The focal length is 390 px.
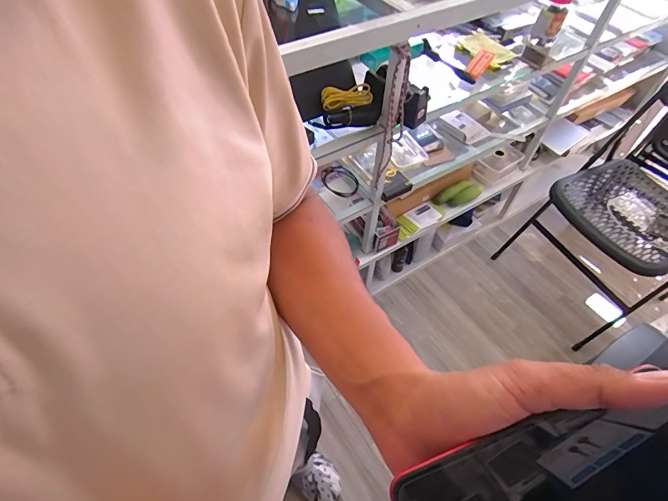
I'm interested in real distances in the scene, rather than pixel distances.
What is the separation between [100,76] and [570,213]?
4.610 ft

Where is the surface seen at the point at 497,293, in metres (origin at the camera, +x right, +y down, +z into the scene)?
(0.665, 0.175, 1.565)

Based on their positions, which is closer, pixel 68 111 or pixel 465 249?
pixel 68 111

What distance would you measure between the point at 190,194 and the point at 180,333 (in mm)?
61

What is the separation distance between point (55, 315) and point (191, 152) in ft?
0.272

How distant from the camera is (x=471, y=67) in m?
1.012

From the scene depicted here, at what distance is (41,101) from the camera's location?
5.08 inches

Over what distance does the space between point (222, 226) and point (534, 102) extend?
1.590 meters

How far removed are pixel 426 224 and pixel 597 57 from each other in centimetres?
87.3

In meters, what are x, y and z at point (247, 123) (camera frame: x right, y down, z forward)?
(-0.046, -0.067, 0.205)

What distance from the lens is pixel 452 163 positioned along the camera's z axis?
1.238 metres

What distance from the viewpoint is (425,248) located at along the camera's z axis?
158.6 centimetres

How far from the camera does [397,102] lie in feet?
2.660

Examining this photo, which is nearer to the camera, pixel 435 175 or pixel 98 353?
pixel 98 353

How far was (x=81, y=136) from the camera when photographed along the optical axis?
0.138m

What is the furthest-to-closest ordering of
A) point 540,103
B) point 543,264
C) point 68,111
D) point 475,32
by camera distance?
point 543,264, point 540,103, point 475,32, point 68,111

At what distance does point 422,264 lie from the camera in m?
1.611

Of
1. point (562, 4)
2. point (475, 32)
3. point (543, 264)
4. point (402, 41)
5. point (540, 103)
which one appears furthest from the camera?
point (543, 264)

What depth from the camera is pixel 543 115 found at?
53.02 inches

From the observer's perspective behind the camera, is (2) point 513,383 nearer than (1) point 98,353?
No

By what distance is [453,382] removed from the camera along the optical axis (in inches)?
7.96

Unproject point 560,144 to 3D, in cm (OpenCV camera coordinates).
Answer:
(86.8, -40.4, 147.7)
